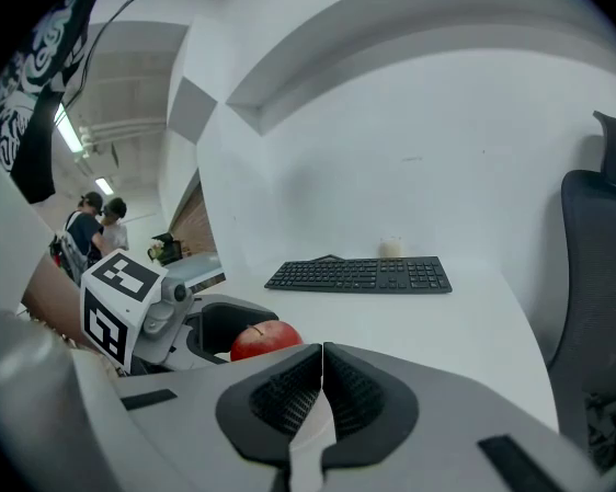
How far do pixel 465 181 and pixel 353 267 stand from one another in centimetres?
35.5

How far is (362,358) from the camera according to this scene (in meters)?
0.074

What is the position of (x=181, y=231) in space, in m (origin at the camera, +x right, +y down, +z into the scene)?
(-2.584, -0.333, 2.991)

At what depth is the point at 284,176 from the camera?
682 mm

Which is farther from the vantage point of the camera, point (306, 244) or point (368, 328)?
point (306, 244)

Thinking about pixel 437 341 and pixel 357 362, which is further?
pixel 437 341

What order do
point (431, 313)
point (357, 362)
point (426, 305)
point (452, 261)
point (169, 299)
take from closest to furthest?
point (357, 362) → point (169, 299) → point (431, 313) → point (426, 305) → point (452, 261)

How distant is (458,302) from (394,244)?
226 millimetres

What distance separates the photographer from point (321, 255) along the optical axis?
661 millimetres

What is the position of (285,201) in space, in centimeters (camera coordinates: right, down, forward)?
(-9.9, -19.6, 71.7)

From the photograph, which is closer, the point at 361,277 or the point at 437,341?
the point at 437,341

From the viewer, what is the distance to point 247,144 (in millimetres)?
670

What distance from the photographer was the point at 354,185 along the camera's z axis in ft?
1.614

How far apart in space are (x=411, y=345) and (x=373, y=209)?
1.274 ft

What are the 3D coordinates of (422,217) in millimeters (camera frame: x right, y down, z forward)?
(301, -81, 382)

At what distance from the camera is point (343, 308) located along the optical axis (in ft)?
1.000

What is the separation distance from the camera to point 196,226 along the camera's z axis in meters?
2.029

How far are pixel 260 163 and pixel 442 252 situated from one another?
781mm

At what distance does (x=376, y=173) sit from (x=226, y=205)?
0.607 meters

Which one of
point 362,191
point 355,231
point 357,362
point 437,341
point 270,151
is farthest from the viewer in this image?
point 270,151

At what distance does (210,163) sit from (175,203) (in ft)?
6.600

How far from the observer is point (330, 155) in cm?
51.6

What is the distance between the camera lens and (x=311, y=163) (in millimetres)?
575
